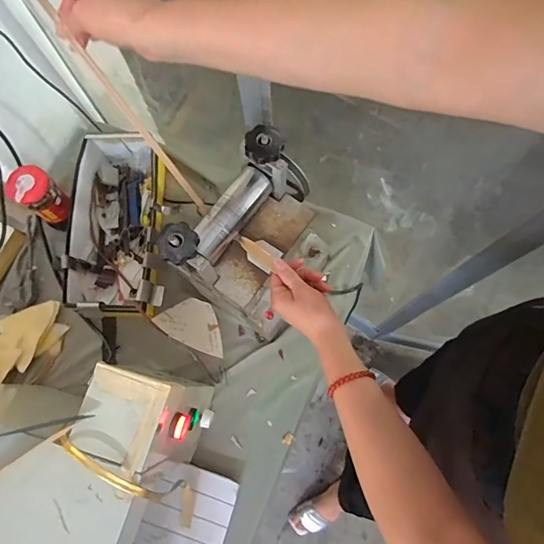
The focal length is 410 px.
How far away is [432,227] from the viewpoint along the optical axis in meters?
1.412

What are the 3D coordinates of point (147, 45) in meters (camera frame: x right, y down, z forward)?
(-0.104, -0.189, 0.341)

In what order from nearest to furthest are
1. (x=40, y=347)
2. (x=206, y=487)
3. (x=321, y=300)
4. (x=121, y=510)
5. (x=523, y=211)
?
(x=121, y=510), (x=321, y=300), (x=206, y=487), (x=40, y=347), (x=523, y=211)

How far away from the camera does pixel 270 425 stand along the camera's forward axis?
2.168 feet

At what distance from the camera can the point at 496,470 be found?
40.8cm

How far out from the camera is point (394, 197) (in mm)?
1433

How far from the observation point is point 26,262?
28.44 inches

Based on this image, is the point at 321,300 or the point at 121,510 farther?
the point at 321,300

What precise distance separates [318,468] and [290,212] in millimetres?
986

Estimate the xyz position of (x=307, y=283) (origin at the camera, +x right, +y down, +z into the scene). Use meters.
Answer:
(0.047, 0.015, 0.531)

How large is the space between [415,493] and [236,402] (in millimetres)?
361

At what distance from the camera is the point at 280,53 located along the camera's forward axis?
1.017 feet

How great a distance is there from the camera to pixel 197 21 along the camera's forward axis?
313mm

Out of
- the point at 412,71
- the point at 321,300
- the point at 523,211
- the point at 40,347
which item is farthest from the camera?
the point at 523,211

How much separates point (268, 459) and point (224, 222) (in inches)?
15.18

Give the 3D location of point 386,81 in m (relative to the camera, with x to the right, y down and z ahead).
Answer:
(0.082, -0.136, 0.290)

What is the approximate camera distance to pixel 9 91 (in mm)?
667

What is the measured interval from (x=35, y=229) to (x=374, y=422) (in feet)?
2.210

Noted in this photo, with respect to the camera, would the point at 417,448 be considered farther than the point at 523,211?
No

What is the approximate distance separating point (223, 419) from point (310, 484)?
73.0 centimetres

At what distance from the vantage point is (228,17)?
0.303 metres

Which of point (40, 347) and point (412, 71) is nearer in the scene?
point (412, 71)
